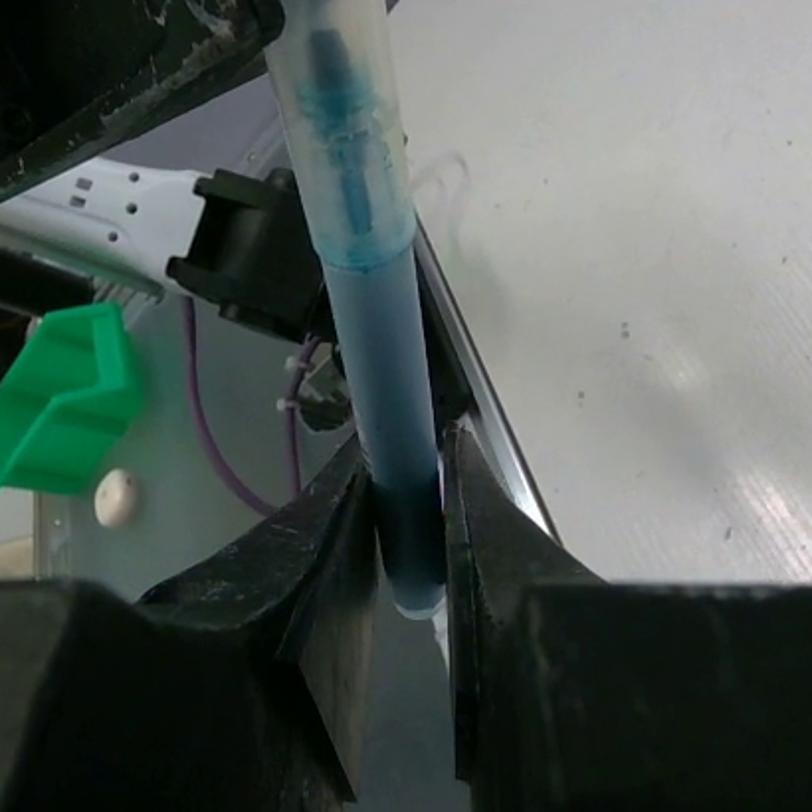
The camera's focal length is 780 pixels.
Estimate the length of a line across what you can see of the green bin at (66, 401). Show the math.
Physical size ~ 18.2 cm
Edge pixels: (65, 309), (65, 494)
Size in pixels = 494 - 309 = 185 px
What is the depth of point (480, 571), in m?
0.081
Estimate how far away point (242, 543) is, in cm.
9.0
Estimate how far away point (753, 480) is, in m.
0.335
